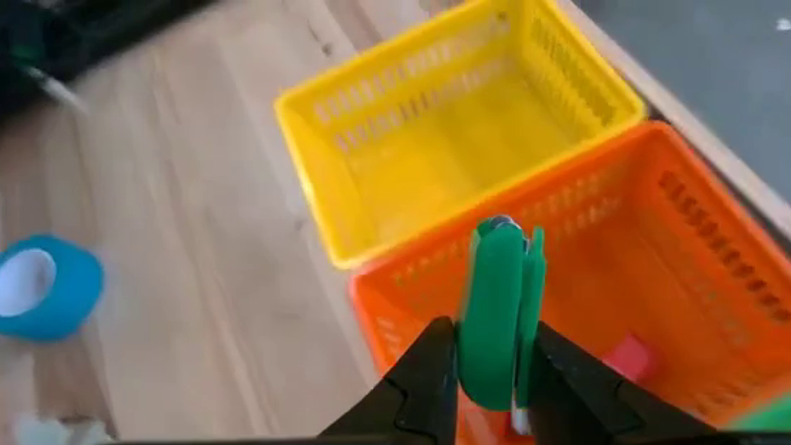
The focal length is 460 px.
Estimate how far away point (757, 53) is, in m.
1.112
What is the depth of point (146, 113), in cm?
34.0
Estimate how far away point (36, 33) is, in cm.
34.9
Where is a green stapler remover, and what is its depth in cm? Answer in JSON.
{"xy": [498, 306], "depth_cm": 8.9}
